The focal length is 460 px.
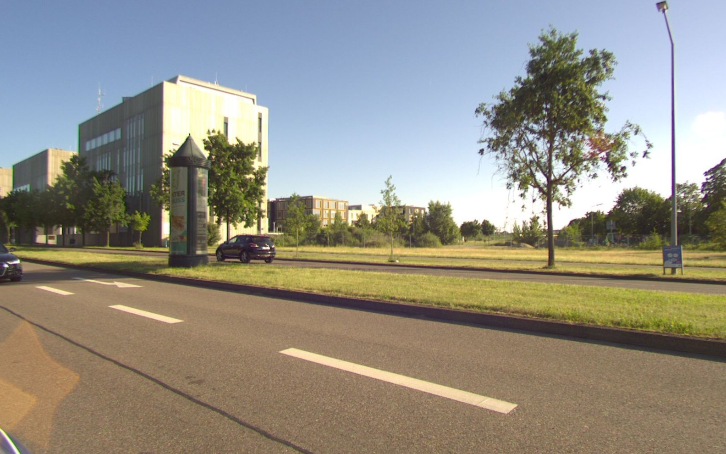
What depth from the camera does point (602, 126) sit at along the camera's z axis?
860 inches

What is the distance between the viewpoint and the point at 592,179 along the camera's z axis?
22396 mm

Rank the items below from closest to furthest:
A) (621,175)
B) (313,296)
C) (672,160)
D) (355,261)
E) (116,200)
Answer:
(313,296) < (672,160) < (621,175) < (355,261) < (116,200)

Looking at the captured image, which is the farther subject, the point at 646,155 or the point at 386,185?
the point at 386,185

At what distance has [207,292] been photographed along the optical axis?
1242cm

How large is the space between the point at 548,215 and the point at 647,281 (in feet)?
17.7

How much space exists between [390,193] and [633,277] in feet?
48.1

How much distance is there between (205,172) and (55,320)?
11.4 metres

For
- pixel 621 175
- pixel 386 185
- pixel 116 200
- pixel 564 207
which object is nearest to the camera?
pixel 621 175

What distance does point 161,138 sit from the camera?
67.9 m

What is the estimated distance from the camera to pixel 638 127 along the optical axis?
21.2 meters

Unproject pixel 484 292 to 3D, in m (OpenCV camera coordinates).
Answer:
(2.60, 1.36, 9.67)

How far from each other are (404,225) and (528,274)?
30.6 feet

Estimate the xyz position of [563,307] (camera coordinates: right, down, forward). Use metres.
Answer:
(3.32, 1.30, 7.45)

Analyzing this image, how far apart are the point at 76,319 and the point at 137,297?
332cm

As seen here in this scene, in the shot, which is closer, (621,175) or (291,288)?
(291,288)

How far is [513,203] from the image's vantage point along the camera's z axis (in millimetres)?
24207

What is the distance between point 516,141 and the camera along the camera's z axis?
24651 mm

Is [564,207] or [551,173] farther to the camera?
[564,207]

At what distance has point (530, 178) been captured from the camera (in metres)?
25.4

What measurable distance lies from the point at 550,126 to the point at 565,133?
13.4ft

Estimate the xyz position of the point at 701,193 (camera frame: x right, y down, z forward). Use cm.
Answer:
(5876, -559, 7725)

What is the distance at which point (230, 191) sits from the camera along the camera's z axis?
40.2 metres
